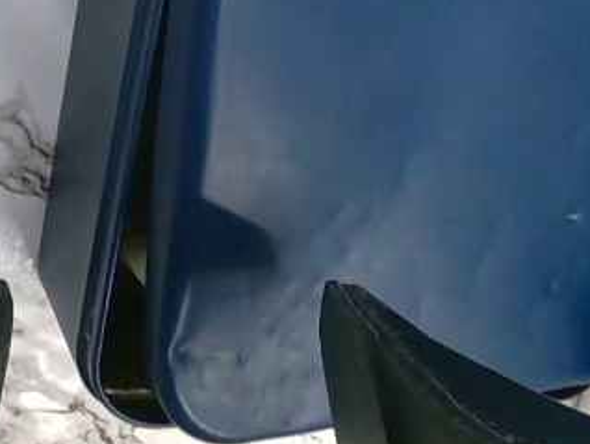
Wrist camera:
Operator: State how much farther from the camera pixel [26, 119] is than pixel [386, 186]. Tell me briefly.
Robot: Around 2.7 cm deeper.
Operator: distance camera pixel [509, 80]
Tell me briefly.
Robot: About 17.4 cm from the camera.
Operator: Tell me: pixel [468, 322] or pixel [409, 181], which is nearer the camera? Answer in a sentence.
Robot: Pixel [409, 181] is closest.
Operator: Checking: how far is pixel [212, 264] from my camera right now? Tell me briefly.
Robot: Roughly 14.8 cm.
Operator: Judging from the image, how far is pixel [468, 322] from pixel [26, 119]? Tell me briefly.
Robot: About 12.8 cm.
Operator: Estimate how far pixel [15, 19] lies from pixel [409, 181] in the physical scene. Tell me briefly.
Robot: About 10.7 cm apart.
